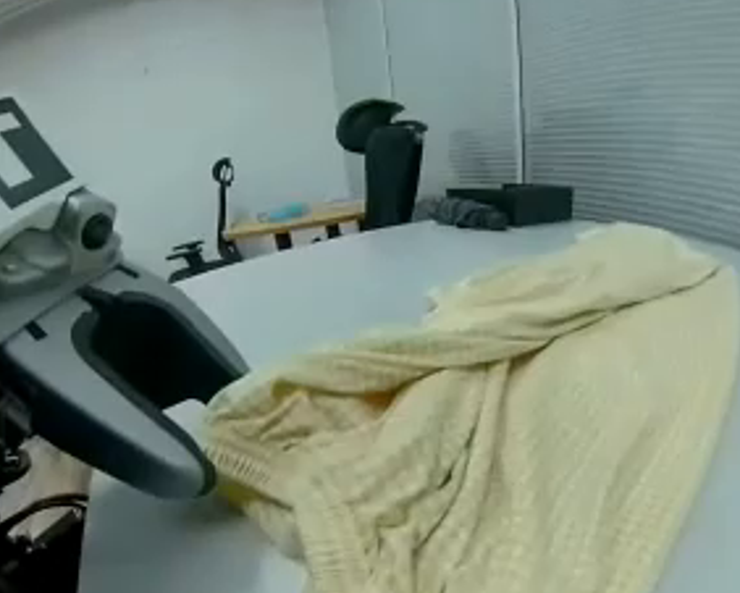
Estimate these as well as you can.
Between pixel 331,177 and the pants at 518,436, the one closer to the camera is the pants at 518,436.
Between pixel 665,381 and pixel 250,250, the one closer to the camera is pixel 665,381.
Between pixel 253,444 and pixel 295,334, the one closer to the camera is pixel 253,444.
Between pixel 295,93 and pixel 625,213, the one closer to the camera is pixel 625,213.
